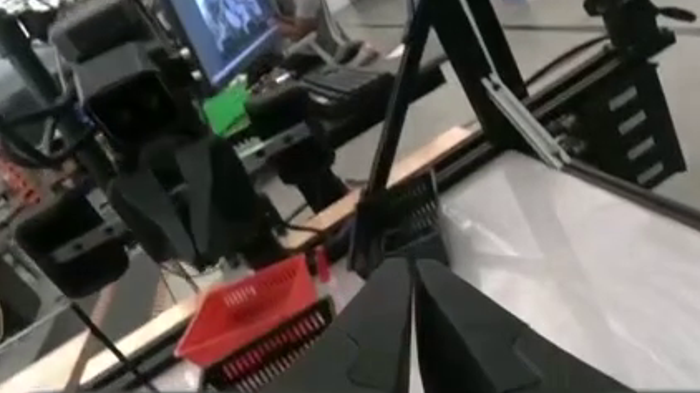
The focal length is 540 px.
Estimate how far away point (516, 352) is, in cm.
6.7
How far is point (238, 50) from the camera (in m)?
1.034
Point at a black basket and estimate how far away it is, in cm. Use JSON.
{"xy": [397, 231], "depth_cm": 68.2}
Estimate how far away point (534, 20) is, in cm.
377.0
